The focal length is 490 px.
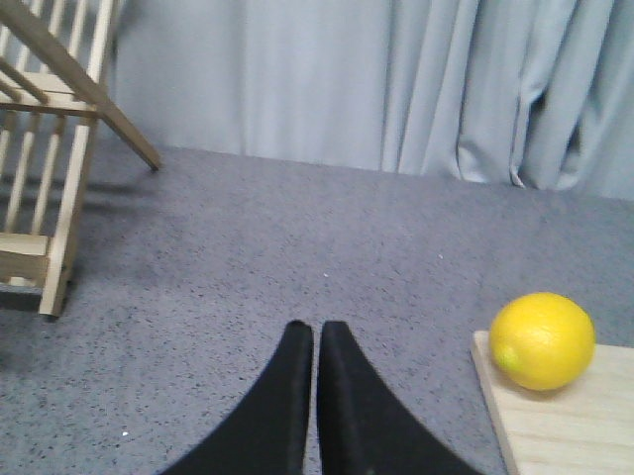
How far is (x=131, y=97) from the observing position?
0.648 m

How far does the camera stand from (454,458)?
6.2 cm

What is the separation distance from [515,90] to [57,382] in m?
0.577

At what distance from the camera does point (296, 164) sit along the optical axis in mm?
691

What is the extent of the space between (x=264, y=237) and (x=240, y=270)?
0.062 meters

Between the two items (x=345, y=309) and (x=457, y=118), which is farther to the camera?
(x=457, y=118)

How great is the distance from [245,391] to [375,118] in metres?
0.421

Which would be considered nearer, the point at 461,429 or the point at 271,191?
the point at 461,429

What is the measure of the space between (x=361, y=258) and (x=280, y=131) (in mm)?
254

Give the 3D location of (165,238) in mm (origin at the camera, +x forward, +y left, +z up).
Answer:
(514, 159, -22)

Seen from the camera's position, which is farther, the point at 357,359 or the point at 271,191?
the point at 271,191

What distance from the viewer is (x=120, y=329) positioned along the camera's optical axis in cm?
40.5

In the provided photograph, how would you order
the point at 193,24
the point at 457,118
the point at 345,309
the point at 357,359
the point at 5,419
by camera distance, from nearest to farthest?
the point at 357,359 → the point at 5,419 → the point at 345,309 → the point at 193,24 → the point at 457,118

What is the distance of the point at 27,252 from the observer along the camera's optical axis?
15.90 inches

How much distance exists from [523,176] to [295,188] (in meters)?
0.334

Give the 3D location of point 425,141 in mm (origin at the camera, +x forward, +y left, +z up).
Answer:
(674, -149, 106)

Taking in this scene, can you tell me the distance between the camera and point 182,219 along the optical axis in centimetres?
54.8

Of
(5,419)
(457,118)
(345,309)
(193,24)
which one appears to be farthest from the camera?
(457,118)

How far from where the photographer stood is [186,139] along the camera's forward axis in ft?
2.259

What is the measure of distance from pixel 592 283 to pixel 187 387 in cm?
42.4

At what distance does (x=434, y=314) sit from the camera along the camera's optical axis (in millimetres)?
456

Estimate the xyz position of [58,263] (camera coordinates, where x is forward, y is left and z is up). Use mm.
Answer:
(403, 211, -38)

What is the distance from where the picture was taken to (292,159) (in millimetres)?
705
